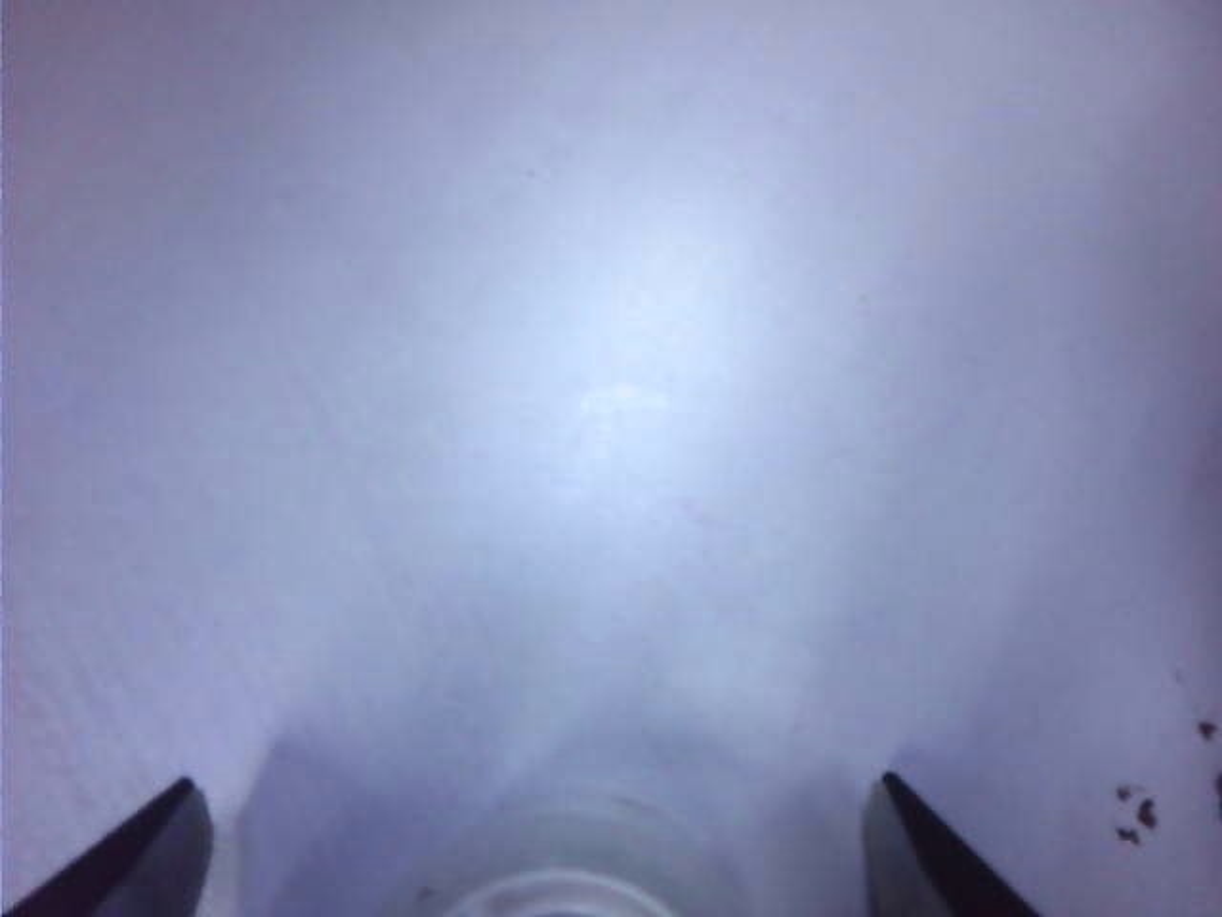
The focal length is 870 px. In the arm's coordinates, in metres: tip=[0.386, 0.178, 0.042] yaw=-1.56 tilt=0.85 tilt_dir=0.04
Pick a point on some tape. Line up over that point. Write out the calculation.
Tape: pixel (556, 885)
Spot straight below the gripper: (554, 786)
Gap right in the image ≈ 0.001 m
Gap up in the image ≈ -0.011 m
Image right, in the arm's axes = (cos(yaw), sin(yaw)) = (cos(-1.56), sin(-1.56)) = (0.011, -1.000)
Image up, in the arm's axes = (-sin(yaw), cos(yaw)) = (1.000, 0.011)
Move = gap right · image right + gap up · image up = 0.001 · (0.011, -1.000) + (-0.011) · (1.000, 0.011) = (-0.011, -0.001) m
New position = tip + move = (0.386, 0.178) + (-0.011, -0.001) = (0.375, 0.177) m
Length of the move = √((-0.011)² + (-0.001)²) = 0.011 m
Already lined up (within 0.02 m)? 0.011 < 0.02, so yes
